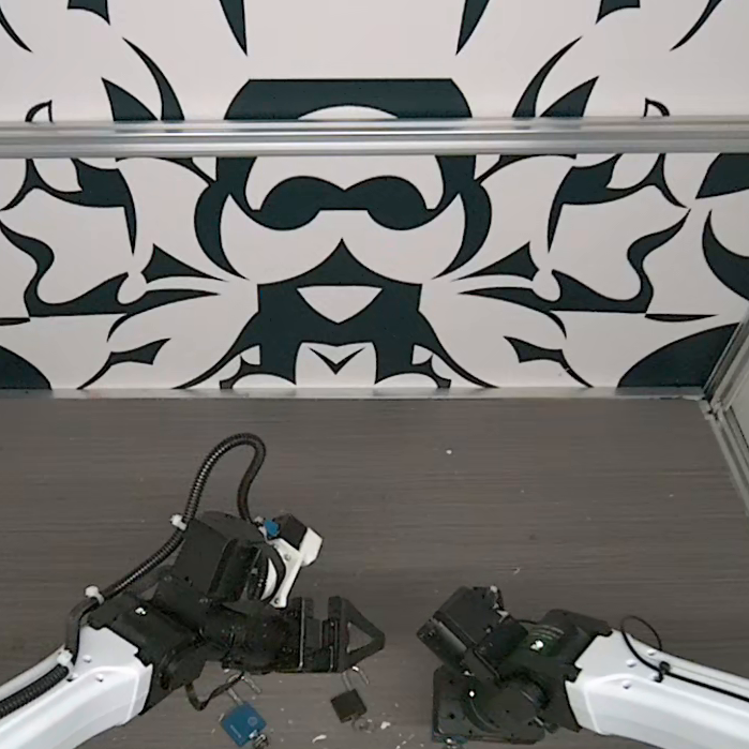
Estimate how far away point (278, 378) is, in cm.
126.9
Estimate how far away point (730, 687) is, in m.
0.525
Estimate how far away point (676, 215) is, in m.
1.064
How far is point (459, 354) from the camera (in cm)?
123.8
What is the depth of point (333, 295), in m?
1.166
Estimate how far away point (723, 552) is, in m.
1.071
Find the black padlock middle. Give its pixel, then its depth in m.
(348, 704), 0.926 m
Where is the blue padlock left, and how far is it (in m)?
(242, 723), 0.903 m
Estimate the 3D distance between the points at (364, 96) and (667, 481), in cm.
67.8
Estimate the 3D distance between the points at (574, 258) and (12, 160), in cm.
74.7
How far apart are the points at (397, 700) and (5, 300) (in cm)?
77.0
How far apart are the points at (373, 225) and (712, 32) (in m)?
0.425
